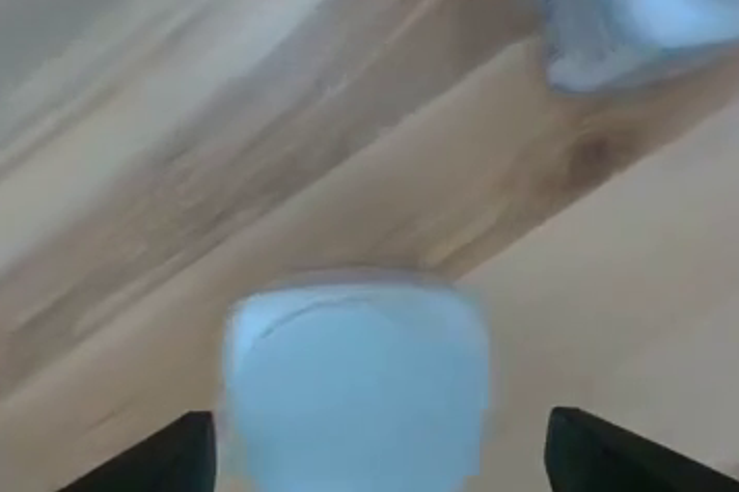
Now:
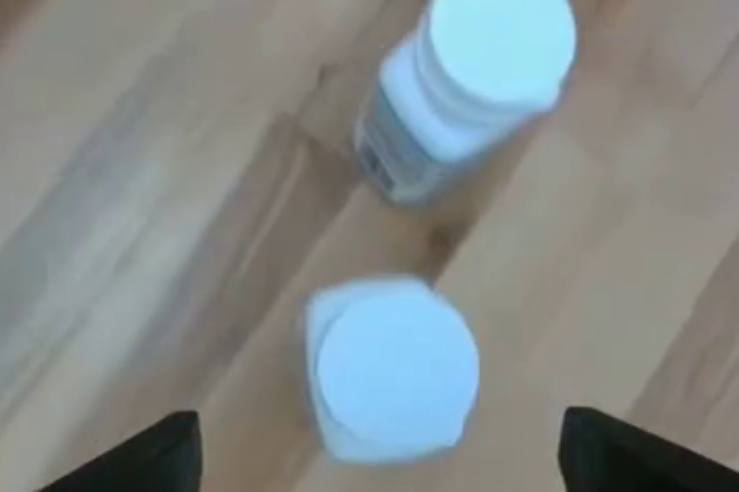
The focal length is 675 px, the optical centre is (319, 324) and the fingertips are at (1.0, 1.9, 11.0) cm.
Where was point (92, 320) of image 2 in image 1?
[124, 94]
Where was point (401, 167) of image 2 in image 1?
[584, 32]
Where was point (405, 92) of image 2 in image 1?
out of view
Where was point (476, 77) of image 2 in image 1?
out of view
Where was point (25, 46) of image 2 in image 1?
out of view
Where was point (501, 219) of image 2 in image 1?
[692, 151]
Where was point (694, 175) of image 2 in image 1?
out of view
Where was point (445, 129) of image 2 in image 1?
out of view
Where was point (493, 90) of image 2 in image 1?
out of view
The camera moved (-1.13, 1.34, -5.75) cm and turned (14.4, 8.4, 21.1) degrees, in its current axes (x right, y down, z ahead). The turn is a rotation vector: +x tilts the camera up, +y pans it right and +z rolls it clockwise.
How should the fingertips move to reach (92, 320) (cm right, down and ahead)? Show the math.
Match in image 1: (124, 94)
Lens distortion: small
Without the rotation = (124, 94) rotated by (-14.4, -8.4, -21.1) degrees = (-19, 364)
Parallax in x = -19 - 92 = -111 px
Pixels from centre = -19 - 319 = -338 px
Depth = (focal length * move right - pixels from centre * move ahead) / parallax = (675 * (-1.13) - (-338) * (-5.75)) / (-111) = (-762.75 - 1943.5) / (-111) = -2706.25 / (-111) = 24.4 cm
Right of the camera = (x - centre x) * depth / focal length = (92 - 319) * 24.4 / 675 = -8.2 cm
Down from the camera = (y - centre y) * depth / focal length = (320 - 324) * 24.4 / 675 = -0.1 cm
From the fingertips = (right, down, depth) - fingertips = (-8.2, -0.1, 24.4) - (1.0, 1.9, 11.0) = (-9.2, -2.0, 13.4) cm
Between the fingers? no
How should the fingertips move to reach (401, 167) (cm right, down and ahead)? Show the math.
Match in image 1: (584, 32)
Lens distortion: small
Without the rotation = (584, 32) rotated by (-14.4, -8.4, -21.1) degrees = (382, 172)
Parallax in x = 382 - 401 = -19 px
Pixels from centre = 382 - 319 = 63 px
Depth = (focal length * move right - pixels from centre * move ahead) / parallax = (675 * (-1.13) - 63 * (-5.75)) / (-19) = (-762.75 - (-362.25)) / (-19) = -400.5 / (-19) = 21.1 cm
Right of the camera = (x - centre x) * depth / focal length = (401 - 319) * 21.1 / 675 = 2.6 cm
Down from the camera = (y - centre y) * depth / focal length = (167 - 324) * 21.1 / 675 = -4.9 cm
From the fingertips = (right, down, depth) - fingertips = (2.6, -4.9, 21.1) - (1.0, 1.9, 11.0) = (1.6, -6.8, 10.1) cm
Between the fingers? no
